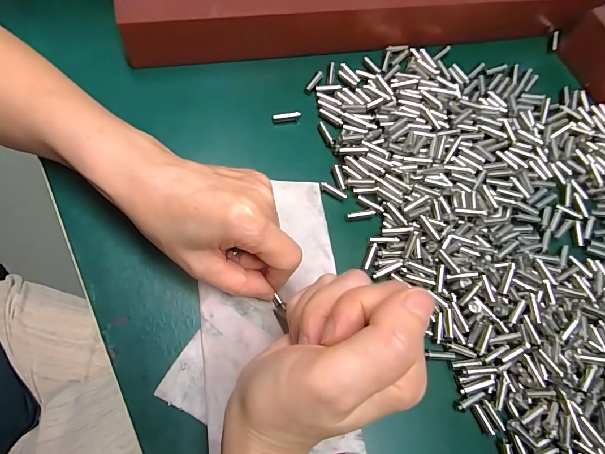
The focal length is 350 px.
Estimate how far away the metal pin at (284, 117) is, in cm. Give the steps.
Edges: (271, 119), (301, 115)
Real span ≈ 2.3 cm
Span in the image = √((301 - 271)² + (119 - 115)²) = 30 px
Depth = focal length × real span / span in the image = 350 × 2.3 / 30 = 26.8 cm
